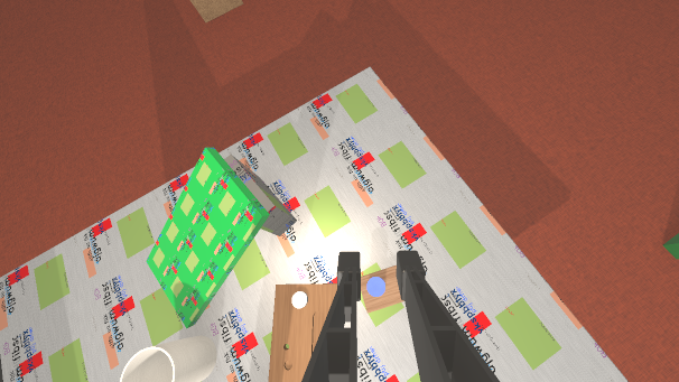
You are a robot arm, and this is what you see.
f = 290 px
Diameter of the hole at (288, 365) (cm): 1.3
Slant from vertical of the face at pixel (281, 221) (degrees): 0
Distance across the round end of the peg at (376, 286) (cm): 2.7
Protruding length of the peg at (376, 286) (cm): 4.8
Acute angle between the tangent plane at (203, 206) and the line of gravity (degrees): 59
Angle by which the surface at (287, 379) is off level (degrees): 0
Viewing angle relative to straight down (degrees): 19
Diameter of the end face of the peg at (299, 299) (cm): 2.5
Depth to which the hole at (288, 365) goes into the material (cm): 0.5
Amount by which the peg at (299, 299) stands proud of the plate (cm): 0.6
